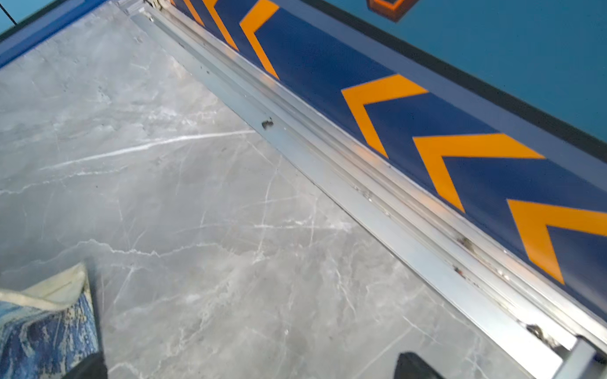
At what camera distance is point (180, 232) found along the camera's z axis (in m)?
0.241

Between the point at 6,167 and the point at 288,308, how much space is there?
32.8 centimetres

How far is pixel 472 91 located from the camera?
0.228 m

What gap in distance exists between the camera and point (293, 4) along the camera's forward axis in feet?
0.953

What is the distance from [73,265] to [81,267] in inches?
0.94

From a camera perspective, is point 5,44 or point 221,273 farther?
point 5,44

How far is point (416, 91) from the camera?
0.850 ft

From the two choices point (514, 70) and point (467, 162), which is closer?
point (514, 70)

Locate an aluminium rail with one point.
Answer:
[339,162]

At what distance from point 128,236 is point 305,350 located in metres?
0.171

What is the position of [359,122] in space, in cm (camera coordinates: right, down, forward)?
(5.5, -6.5, 32.9)

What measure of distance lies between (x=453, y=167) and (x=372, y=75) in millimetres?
101

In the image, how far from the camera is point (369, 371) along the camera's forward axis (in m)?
0.201

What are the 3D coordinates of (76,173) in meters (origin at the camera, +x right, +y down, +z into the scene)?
(-0.231, -0.016, 0.266)

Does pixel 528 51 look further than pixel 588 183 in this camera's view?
No

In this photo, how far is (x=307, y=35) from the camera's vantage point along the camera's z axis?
303mm

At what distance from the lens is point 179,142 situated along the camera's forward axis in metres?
0.285

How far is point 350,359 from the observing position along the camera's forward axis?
204 millimetres
